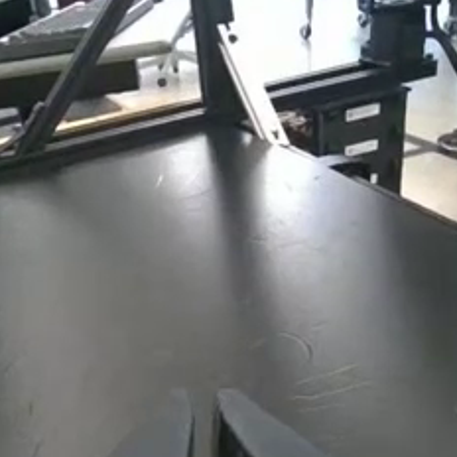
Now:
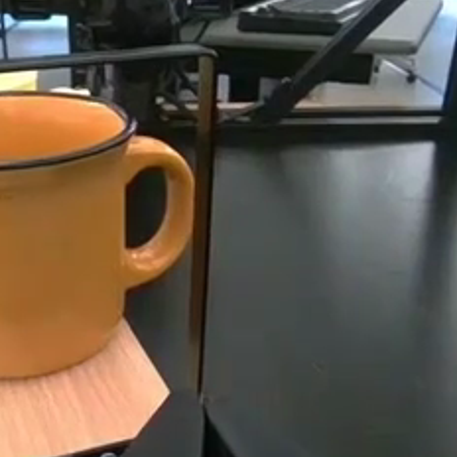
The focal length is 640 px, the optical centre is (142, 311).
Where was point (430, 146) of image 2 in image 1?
[202, 138]
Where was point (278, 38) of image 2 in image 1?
[31, 63]
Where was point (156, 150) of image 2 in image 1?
out of view
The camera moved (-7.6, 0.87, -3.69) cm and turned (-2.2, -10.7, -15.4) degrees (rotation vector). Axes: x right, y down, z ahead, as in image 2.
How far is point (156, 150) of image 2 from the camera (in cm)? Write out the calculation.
In image 1: out of view, so can't triangulate
Estimated depth: about 28.7 cm
